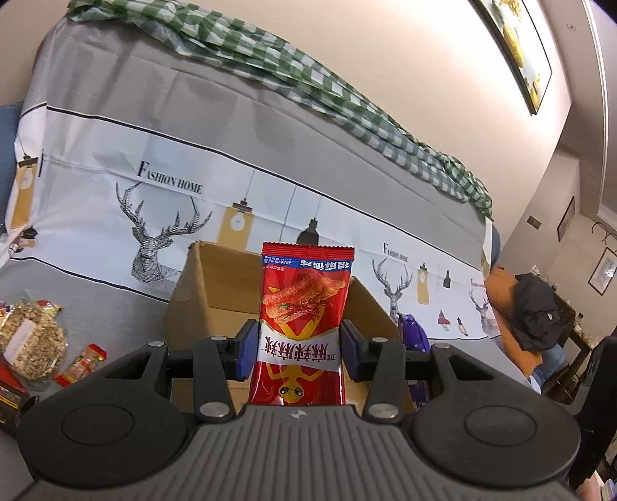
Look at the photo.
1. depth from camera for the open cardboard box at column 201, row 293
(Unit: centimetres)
approx. 25.1 centimeters
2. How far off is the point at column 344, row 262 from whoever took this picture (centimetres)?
approx. 17.1 centimeters
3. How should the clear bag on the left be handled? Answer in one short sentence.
Grip it gently by a loose edge of the plastic so the bag doesn't tear and spill.
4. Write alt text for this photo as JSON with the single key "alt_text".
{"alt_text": "A black two-fingered gripper holds a shiny red packet in front of a cardboard box, with a stag-print fabric behind it."}
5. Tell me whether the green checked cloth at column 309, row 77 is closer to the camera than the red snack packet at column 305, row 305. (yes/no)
no
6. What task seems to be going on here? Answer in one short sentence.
The gripper seems to be moving a snack packet into or out of a cardboard box.
